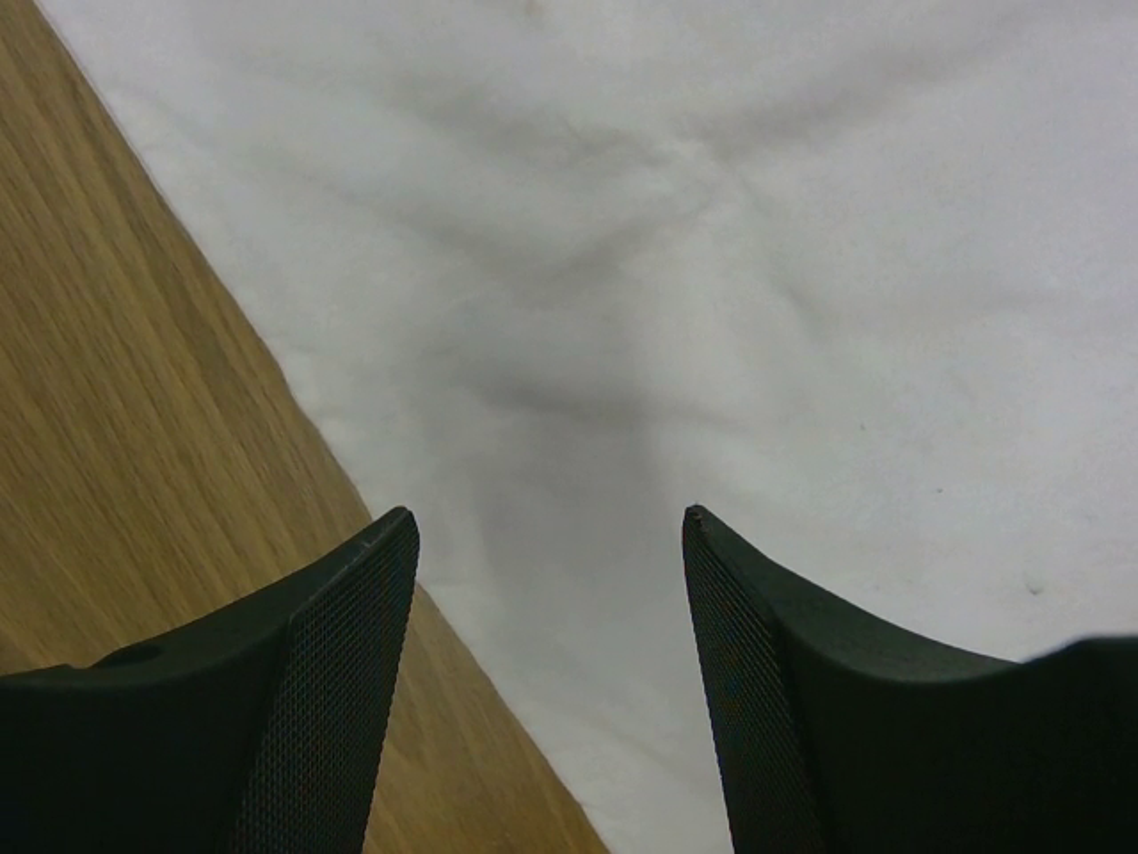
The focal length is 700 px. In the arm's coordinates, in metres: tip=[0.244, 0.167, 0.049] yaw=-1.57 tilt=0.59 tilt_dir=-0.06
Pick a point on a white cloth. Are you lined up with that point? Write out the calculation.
White cloth: at (587, 267)
Where the gripper would land: (545, 466)
Offset right in the picture ≈ 0.012 m
Offset up in the picture ≈ 0.051 m
Picture right, in the arm's axes = (cos(yaw), sin(yaw)) = (cos(-1.57), sin(-1.57)) = (0.001, -1.000)
Picture up, in the arm's axes = (-sin(yaw), cos(yaw)) = (1.000, 0.001)
Move = offset right × picture right + offset up × picture up = 0.012 × (0.001, -1.000) + 0.051 × (1.000, 0.001) = (0.051, -0.012) m
Target = tip + move = (0.244, 0.167) + (0.051, -0.012) = (0.295, 0.155) m
Length of the move = √(0.051² + (-0.012)²) = 0.052 m
Lined up (within 0.02 m)? 0.052 ≥ 0.02, so no
